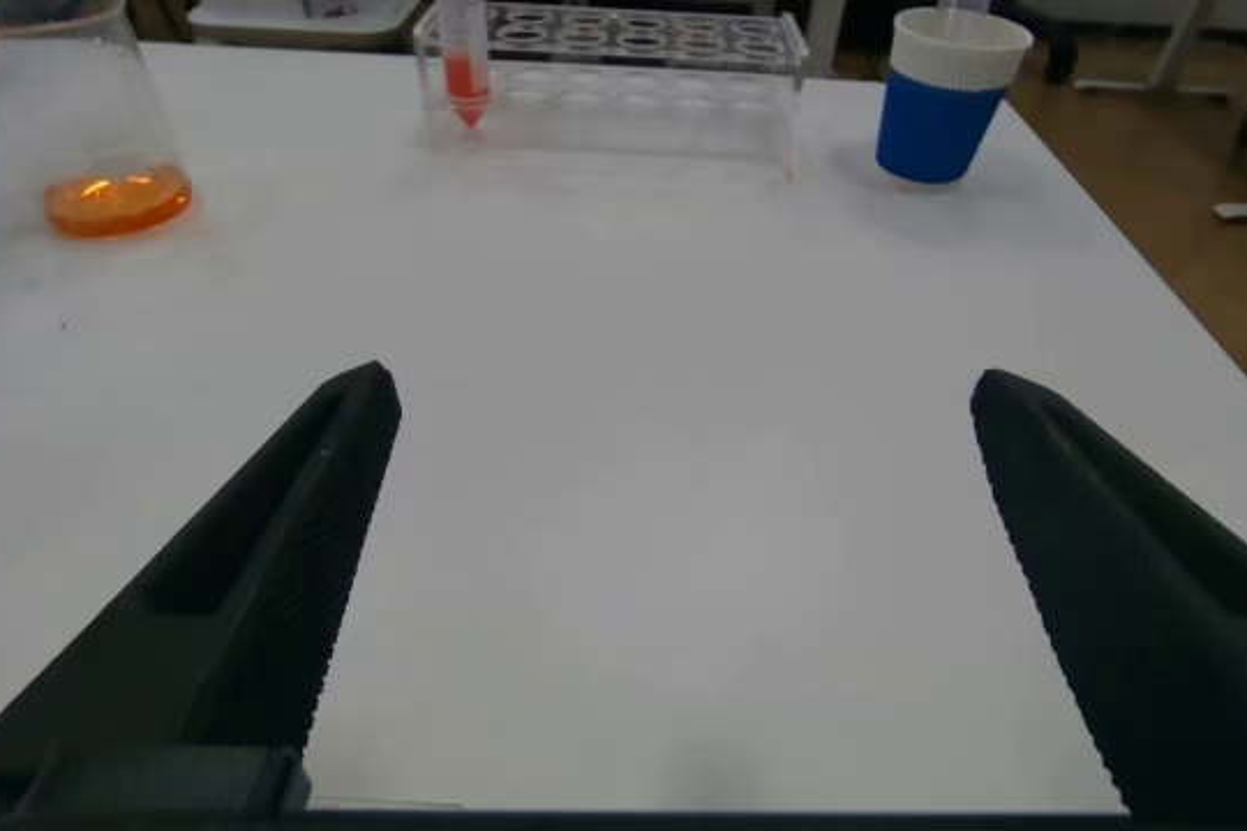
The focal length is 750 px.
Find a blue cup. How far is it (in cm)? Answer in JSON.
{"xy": [961, 49], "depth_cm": 41.2}
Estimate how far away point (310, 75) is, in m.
0.584
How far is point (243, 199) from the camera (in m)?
0.443
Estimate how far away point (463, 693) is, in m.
0.233
